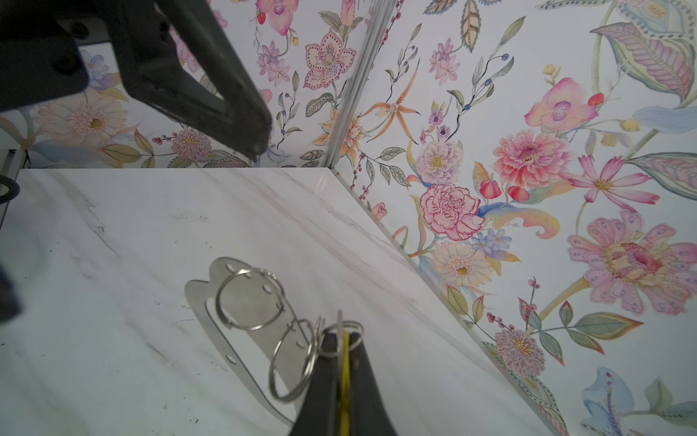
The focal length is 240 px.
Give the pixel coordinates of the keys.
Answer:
(296,349)

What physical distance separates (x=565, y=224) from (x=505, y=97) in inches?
10.19

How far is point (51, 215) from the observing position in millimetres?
400

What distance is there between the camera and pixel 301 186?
73.0 cm

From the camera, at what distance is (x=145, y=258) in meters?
0.41

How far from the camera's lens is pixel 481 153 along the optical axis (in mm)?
546

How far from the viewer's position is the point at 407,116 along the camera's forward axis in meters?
0.68

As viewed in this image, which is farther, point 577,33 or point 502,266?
point 502,266

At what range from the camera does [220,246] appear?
474 mm

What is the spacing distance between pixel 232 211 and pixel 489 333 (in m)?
0.65

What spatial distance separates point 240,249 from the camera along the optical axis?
486 mm

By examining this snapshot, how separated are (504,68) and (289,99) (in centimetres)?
53.1

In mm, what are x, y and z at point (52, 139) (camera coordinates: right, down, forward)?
(-579, -126, 491)

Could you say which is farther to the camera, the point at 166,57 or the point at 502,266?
the point at 502,266

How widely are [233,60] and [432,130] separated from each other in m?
0.64

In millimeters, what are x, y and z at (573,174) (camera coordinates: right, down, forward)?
(420, -53, 437)

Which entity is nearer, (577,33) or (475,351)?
(577,33)

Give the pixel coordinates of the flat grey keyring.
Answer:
(245, 302)

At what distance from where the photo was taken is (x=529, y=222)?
0.49m
